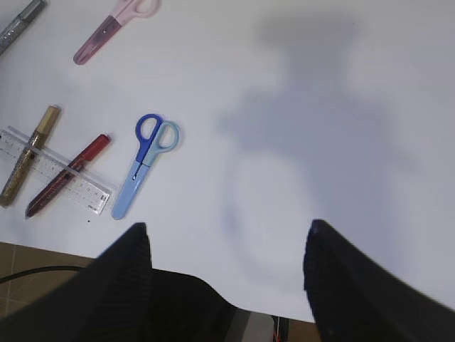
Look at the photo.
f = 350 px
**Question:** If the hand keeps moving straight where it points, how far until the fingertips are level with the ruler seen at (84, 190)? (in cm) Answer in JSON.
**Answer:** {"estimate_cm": 25.2}

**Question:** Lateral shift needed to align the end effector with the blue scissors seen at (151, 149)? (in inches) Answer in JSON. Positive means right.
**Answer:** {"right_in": -3.0}

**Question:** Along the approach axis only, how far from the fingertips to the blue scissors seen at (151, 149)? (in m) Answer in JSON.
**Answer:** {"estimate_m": 0.255}

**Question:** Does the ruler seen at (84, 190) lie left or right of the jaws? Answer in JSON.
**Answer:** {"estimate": "left"}

